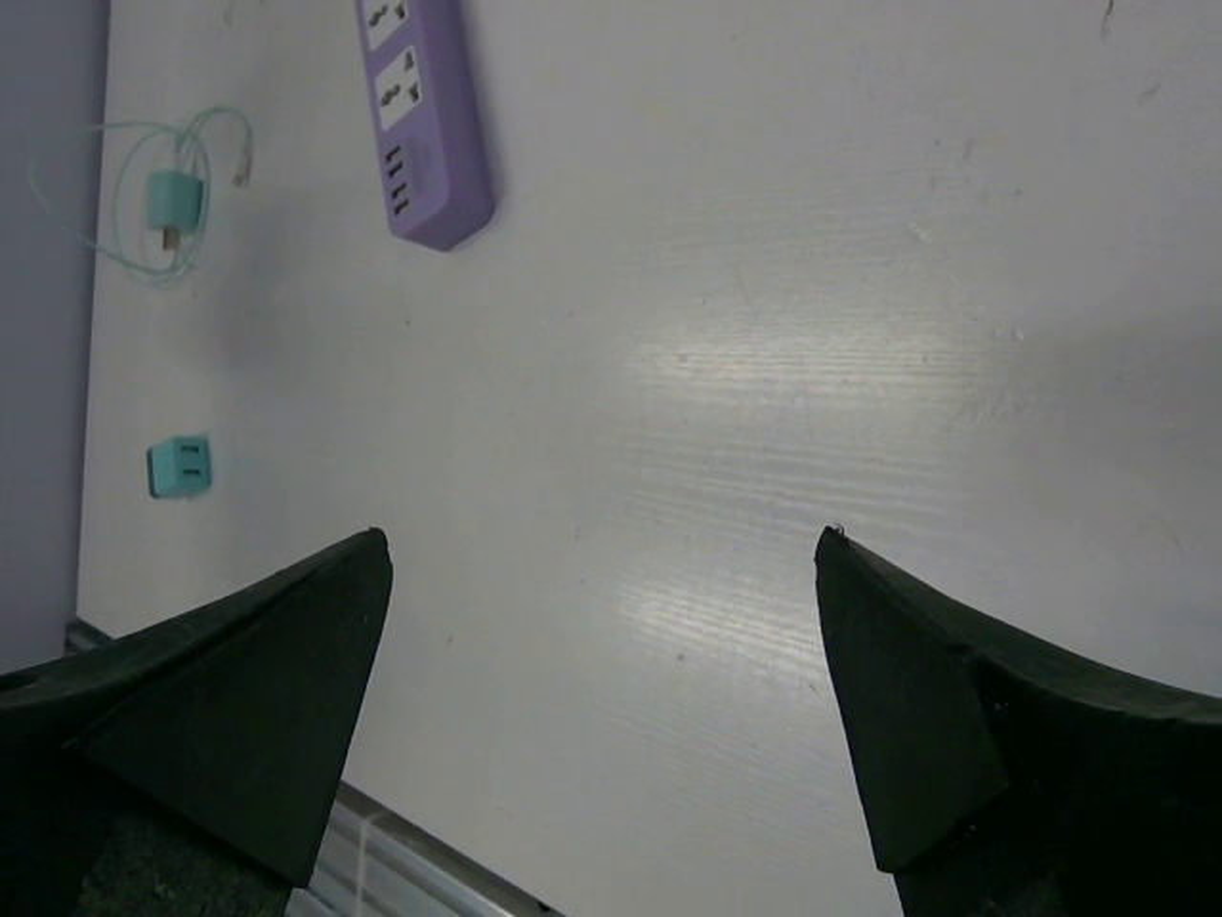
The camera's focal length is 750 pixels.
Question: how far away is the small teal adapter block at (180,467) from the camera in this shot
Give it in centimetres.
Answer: 55.8 centimetres

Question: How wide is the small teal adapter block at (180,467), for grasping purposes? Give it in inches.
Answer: 1.9 inches

